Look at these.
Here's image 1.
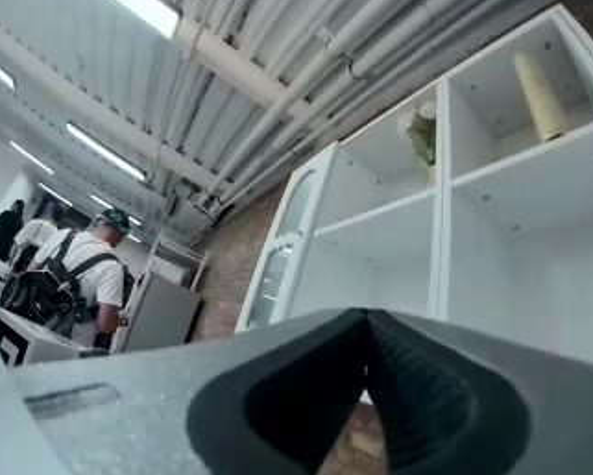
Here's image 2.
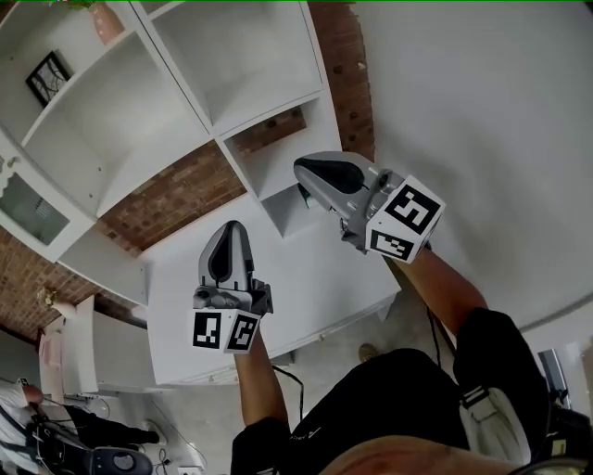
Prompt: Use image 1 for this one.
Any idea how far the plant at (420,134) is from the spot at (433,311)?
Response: 41cm

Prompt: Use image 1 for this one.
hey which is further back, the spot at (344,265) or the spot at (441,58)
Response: the spot at (441,58)

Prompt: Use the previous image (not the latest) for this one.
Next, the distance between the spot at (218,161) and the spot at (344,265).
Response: 315cm

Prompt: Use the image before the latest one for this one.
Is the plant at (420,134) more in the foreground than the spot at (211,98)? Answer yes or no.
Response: yes

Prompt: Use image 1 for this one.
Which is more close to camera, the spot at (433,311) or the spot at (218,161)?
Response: the spot at (433,311)

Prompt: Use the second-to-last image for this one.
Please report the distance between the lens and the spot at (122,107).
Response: 311cm

